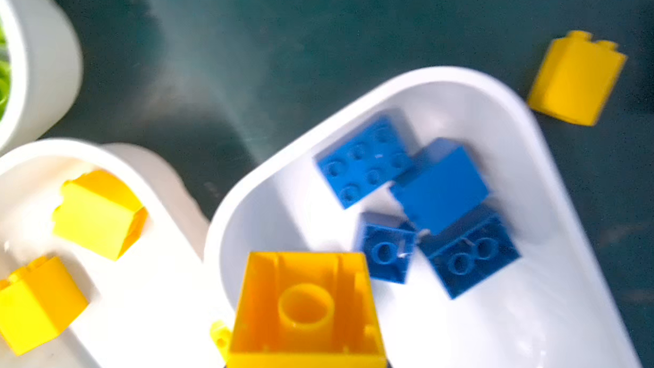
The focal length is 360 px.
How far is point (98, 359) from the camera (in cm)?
25.3
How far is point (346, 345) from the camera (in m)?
0.086
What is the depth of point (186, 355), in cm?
25.1
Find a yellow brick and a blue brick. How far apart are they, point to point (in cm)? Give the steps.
Yellow brick: at (579, 70), depth ≈ 19.6 cm
Blue brick: at (370, 159), depth ≈ 20.1 cm
Gap across the image ≈ 12.2 cm
Depth gap = 20.1 − 19.6 = 0.5 cm
Total distance = √(gap across the image² + depth gap²) = √(12.2² + 0.5²) = 12.2 cm
